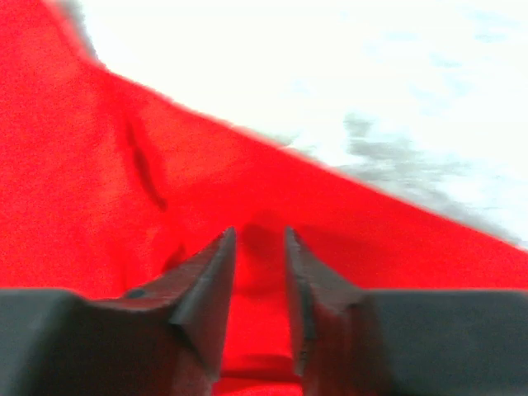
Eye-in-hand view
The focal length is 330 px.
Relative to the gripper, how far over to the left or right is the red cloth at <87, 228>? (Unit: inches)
3.4 to the left

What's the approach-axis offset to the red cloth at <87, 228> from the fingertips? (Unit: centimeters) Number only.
0.7

